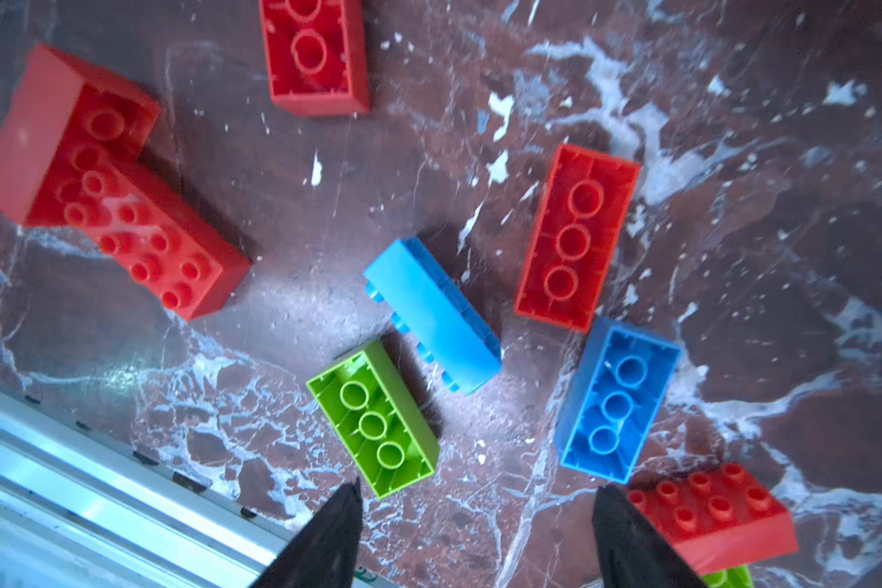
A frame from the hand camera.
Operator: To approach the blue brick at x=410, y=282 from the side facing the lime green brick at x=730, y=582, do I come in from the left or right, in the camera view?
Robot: right
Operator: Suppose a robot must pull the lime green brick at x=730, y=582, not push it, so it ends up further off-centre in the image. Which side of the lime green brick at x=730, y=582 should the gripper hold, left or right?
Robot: right
